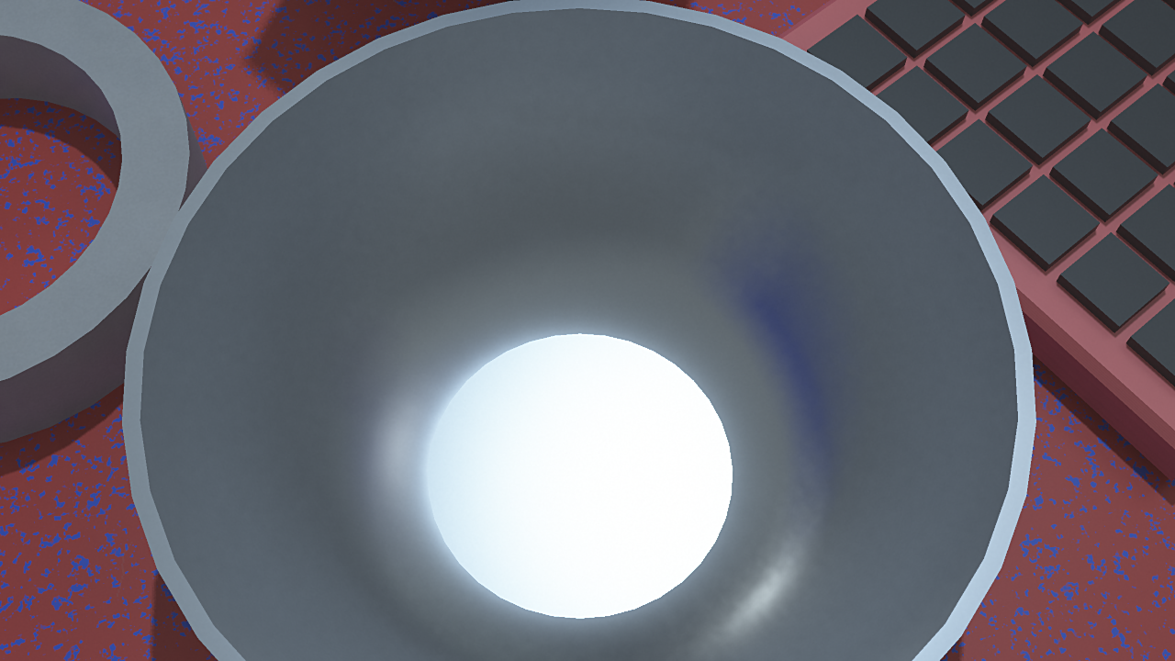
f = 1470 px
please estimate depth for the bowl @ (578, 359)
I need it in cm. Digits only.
31.0

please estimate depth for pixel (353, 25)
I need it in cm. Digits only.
35.6

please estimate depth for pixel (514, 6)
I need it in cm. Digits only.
28.5

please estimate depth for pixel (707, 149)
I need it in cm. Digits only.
30.1

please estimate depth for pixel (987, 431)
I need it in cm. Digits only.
25.6

